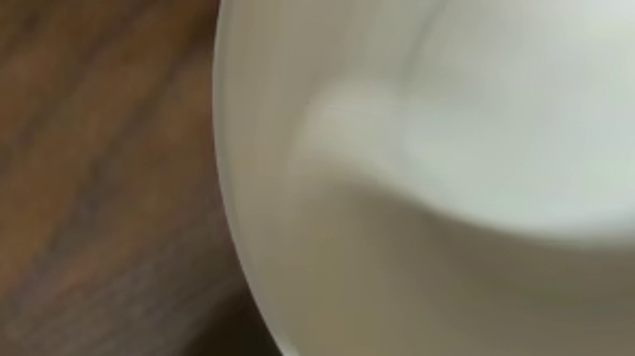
range to the surface at 509,9 (centimeters) = 17.4
depth of the surface at 376,63 (centimeters) = 17.2
camera range to the surface at 48,71 (centimeters) = 17.6
depth reading for the surface at 573,236 (centimeters) = 17.7
camera range to the surface at 475,307 (centimeters) = 17.1
